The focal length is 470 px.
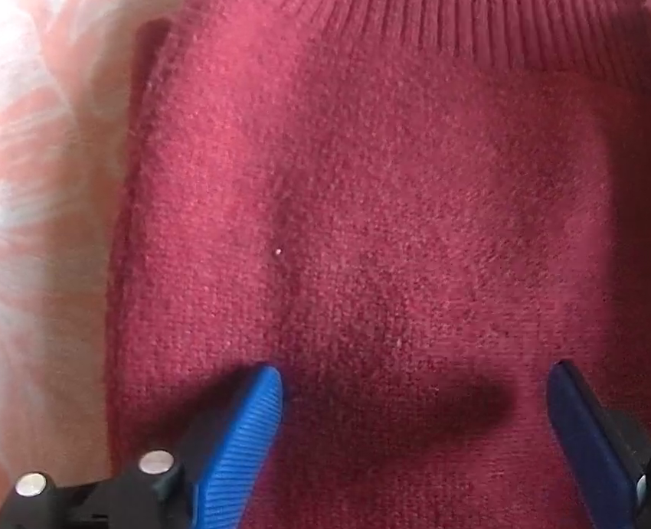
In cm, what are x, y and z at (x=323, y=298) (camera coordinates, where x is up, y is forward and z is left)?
(-0.9, 12.2, 0.1)

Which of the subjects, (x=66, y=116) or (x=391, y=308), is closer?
(x=391, y=308)

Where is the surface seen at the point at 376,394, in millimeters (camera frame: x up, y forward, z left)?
(-33, 116, -12)

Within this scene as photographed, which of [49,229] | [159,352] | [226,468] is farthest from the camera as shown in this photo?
[49,229]

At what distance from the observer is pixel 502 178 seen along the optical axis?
13.1 centimetres

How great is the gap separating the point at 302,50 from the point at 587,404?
12.9 cm

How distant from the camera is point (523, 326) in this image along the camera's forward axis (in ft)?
0.392

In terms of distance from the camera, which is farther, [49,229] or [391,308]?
[49,229]

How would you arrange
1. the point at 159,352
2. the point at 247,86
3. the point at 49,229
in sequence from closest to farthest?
the point at 159,352, the point at 247,86, the point at 49,229

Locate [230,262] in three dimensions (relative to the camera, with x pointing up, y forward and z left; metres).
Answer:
(0.000, 0.119, 0.025)

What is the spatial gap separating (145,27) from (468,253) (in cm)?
14.0

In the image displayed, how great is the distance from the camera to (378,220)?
0.416ft

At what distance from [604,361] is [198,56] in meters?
0.148

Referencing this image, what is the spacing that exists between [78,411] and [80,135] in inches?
3.88

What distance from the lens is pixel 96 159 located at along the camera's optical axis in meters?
0.156

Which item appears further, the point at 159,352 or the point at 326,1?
the point at 326,1

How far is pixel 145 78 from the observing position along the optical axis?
0.147m

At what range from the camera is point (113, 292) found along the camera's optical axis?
0.374ft

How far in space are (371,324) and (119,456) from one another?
0.075 metres

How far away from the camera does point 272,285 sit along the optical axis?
0.122 m

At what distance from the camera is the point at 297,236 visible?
12.5 cm

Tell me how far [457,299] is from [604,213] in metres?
0.058

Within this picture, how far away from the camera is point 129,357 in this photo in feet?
0.355
